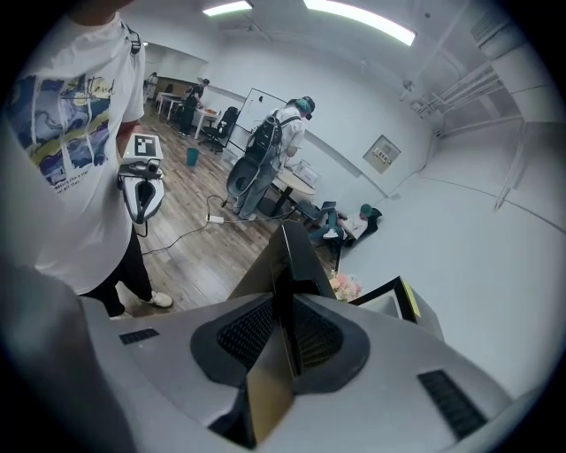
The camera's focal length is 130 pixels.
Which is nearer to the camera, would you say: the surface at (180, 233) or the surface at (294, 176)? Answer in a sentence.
Of the two, the surface at (180, 233) and the surface at (294, 176), the one nearest the camera is the surface at (180, 233).
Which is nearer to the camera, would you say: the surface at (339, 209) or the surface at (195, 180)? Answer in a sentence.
Of the two, the surface at (339, 209) and the surface at (195, 180), the one nearest the camera is the surface at (195, 180).
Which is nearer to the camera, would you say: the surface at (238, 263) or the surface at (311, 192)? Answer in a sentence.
Of the two, the surface at (238, 263) and the surface at (311, 192), the one nearest the camera is the surface at (238, 263).
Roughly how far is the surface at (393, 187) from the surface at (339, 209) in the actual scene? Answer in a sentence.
The vector from the surface at (393, 187) to the surface at (339, 209) has a length of 1.1 m.
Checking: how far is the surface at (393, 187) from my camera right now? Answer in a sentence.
The z-distance from the camera to the surface at (393, 187) is 2.0 m.
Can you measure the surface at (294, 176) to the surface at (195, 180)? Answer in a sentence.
As the crow flies, the surface at (294, 176) to the surface at (195, 180) is 1.6 m.
